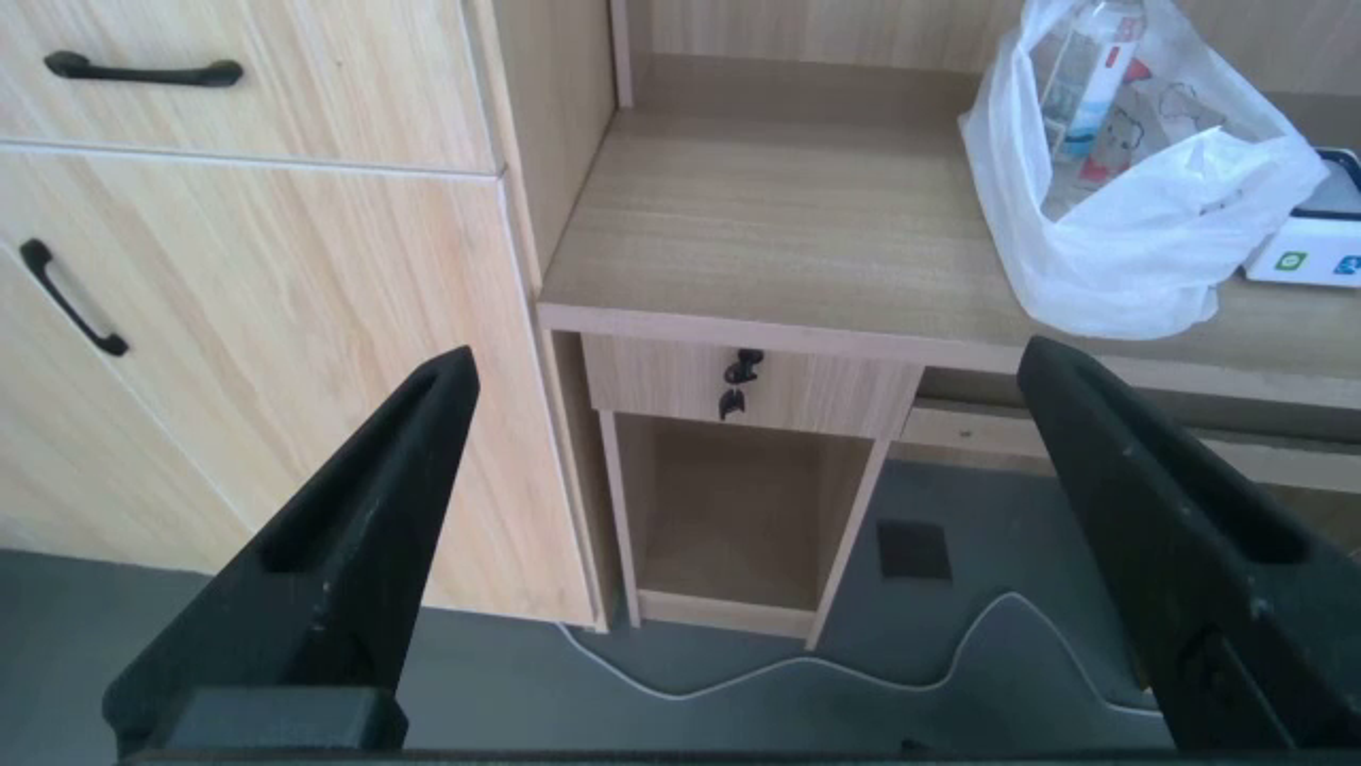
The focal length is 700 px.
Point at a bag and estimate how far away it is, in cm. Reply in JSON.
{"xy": [1126, 192], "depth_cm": 42.8}
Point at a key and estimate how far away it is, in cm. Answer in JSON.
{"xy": [732, 388], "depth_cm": 54.0}
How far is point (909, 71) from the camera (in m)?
0.721
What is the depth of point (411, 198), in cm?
44.7
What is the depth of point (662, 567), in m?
0.890
